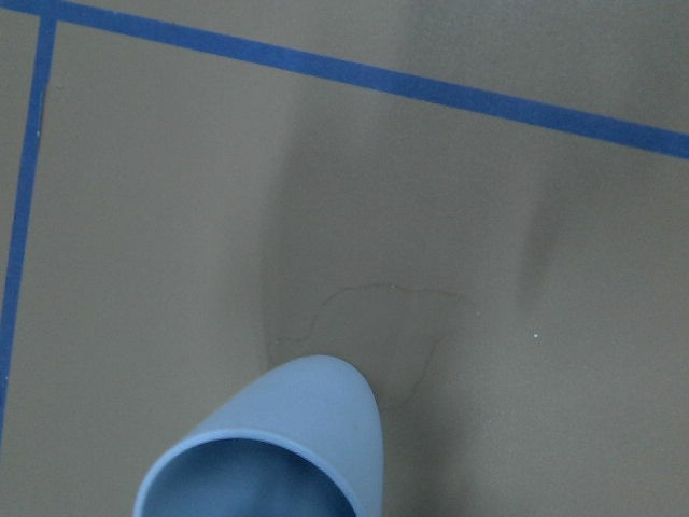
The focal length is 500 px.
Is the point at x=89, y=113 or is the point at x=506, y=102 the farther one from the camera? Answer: The point at x=89, y=113 is farther.
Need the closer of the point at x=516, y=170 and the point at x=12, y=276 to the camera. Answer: The point at x=516, y=170, it seems.
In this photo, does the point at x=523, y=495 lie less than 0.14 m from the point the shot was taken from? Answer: No.
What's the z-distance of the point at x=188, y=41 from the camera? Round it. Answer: Looks like 0.24 m.
